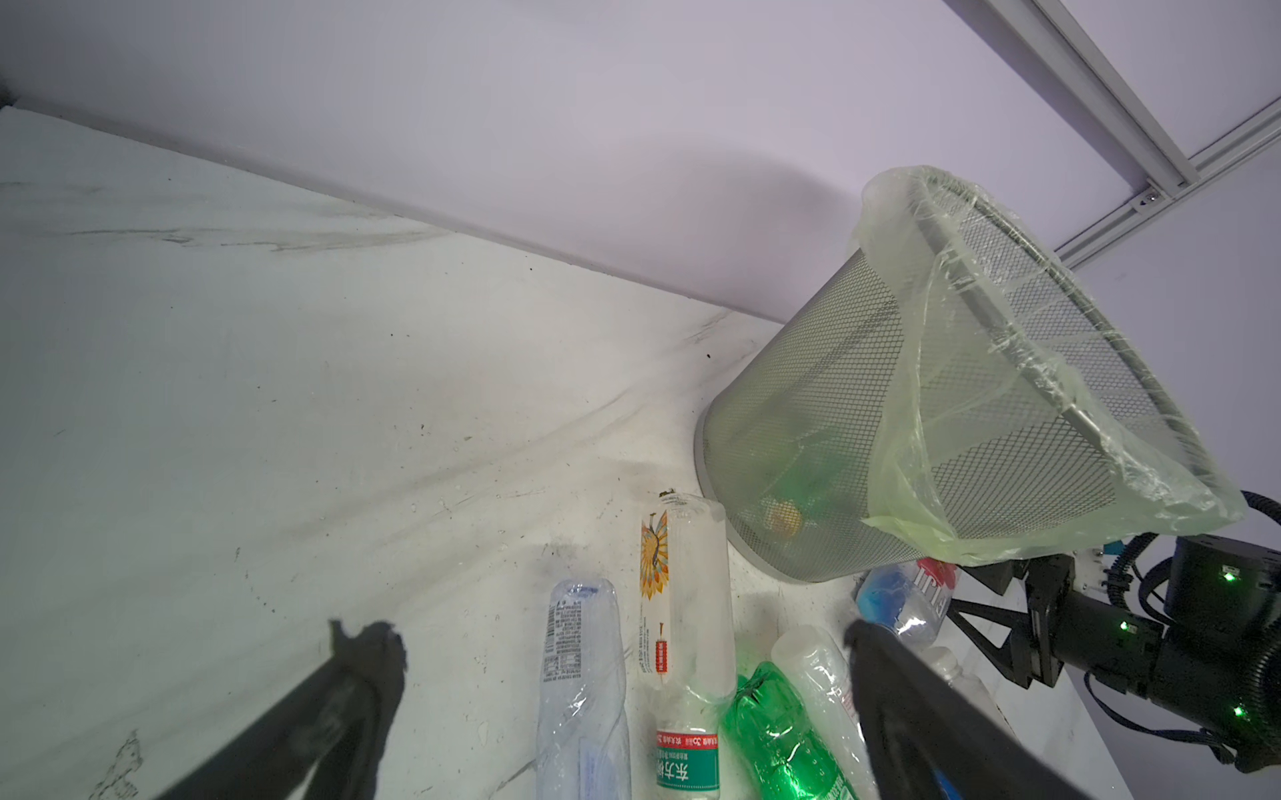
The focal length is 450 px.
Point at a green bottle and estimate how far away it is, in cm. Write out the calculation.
Location: (767, 726)
Edge pixels: (748, 766), (812, 728)
Apparent span = sqrt((812 - 748)^2 + (766 - 728)^2) = 74 px
Actual span: about 5.3 cm
Depth = focal length * actual span / apparent span = 450 * 5.3 / 74 = 32.2 cm
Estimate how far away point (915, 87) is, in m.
0.454
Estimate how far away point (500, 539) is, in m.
0.342
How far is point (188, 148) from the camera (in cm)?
39.4
